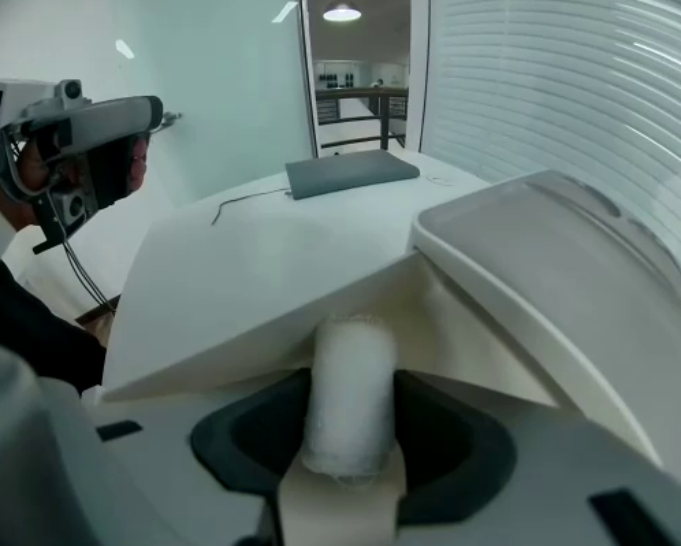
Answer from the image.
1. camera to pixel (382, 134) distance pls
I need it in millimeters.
Roughly 1604 millimeters.
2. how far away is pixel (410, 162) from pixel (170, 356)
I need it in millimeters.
Roughly 483 millimeters.
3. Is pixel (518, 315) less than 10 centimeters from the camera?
Yes.
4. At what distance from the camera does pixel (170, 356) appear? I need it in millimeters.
Roughly 136 millimeters.
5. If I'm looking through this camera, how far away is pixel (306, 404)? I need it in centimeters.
Roughly 8.4 centimeters.
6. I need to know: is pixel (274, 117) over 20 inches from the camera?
Yes.
